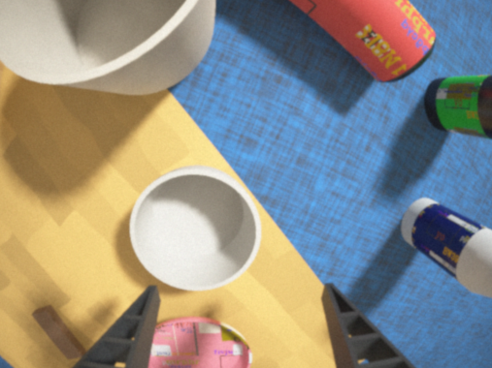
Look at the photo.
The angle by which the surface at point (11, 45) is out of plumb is 0 deg.
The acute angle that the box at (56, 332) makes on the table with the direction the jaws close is 70 deg.
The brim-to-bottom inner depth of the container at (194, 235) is 3.4 cm.
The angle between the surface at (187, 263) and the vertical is 9 deg.
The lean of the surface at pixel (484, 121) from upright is 1 deg.
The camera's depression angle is 75 deg.
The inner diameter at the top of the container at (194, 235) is 6.9 cm.
